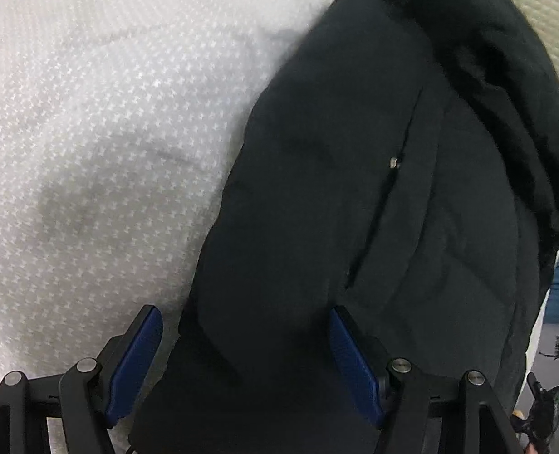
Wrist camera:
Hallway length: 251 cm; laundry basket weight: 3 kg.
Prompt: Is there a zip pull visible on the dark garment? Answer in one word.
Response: Yes

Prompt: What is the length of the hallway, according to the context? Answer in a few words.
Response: 251 cm

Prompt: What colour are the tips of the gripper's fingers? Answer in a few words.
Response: Blue

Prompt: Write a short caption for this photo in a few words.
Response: Gripper above a dark garment on pale fabric

Prompt: So how far is the white textured bedspread at (68, 134) from point (223, 275)? A rough figure will do. Tell me briefly.
Response: My estimate is 11 centimetres.

